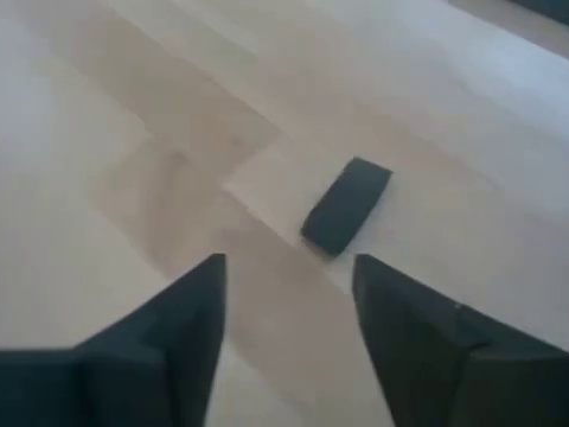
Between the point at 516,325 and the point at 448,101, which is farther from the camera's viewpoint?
the point at 448,101

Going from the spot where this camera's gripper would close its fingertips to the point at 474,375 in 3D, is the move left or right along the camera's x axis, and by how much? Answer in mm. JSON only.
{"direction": "right", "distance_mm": 26}

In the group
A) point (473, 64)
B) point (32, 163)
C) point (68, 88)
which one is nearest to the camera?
point (32, 163)

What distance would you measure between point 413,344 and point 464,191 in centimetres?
13.7

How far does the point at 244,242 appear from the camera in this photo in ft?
0.565

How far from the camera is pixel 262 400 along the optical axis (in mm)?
141

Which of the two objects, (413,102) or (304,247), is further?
(413,102)

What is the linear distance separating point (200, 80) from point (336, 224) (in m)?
0.124

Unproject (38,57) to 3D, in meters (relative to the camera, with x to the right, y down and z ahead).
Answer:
(-0.155, -0.098, 0.229)

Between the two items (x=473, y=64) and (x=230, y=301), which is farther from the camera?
(x=473, y=64)

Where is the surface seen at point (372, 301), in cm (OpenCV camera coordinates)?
(2.1, 2.1, 9.4)

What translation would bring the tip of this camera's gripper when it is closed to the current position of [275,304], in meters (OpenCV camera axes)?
(-0.006, 0.019, 0.049)

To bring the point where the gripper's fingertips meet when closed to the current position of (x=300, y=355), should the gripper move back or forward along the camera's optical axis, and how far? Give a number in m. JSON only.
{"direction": "forward", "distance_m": 0.040}

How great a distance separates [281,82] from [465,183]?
0.114m

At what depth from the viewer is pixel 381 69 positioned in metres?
0.235

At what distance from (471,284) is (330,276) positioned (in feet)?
0.197

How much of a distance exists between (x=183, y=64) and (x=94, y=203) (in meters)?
0.105

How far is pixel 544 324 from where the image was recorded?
0.162 m

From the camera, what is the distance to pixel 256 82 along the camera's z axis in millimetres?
226

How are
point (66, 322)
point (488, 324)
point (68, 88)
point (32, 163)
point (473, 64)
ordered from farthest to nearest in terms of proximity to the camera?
point (473, 64), point (68, 88), point (32, 163), point (66, 322), point (488, 324)

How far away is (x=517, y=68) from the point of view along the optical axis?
241 millimetres

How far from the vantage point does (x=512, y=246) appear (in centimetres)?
17.9

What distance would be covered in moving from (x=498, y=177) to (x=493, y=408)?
167 millimetres

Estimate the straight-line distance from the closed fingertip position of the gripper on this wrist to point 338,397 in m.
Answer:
0.062

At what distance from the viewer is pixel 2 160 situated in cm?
18.8

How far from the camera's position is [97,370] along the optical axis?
0.034 meters

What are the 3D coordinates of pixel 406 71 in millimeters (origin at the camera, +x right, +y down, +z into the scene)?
(73, -85, 236)
